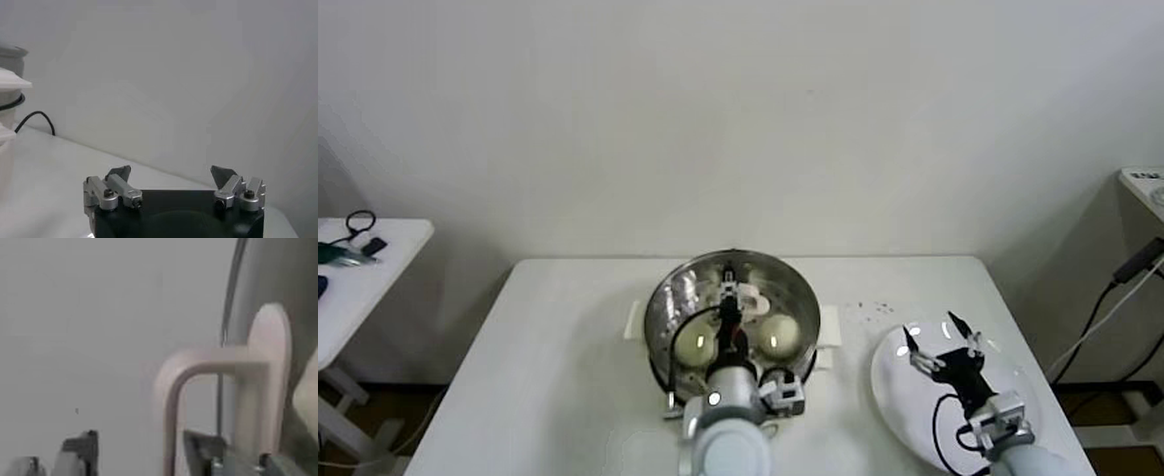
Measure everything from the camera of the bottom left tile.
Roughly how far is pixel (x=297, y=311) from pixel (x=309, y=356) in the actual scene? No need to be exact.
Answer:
About 3 cm, straight-line.
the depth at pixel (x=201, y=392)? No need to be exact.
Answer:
55 cm from the camera.
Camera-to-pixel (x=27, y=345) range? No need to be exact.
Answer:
Around 51 cm.
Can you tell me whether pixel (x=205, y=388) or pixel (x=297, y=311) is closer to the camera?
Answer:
It looks like pixel (x=297, y=311) is nearer.
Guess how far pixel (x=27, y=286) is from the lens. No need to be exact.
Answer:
The camera is 50 cm from pixel (x=27, y=286).
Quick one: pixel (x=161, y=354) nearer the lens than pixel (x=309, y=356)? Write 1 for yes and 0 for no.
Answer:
0
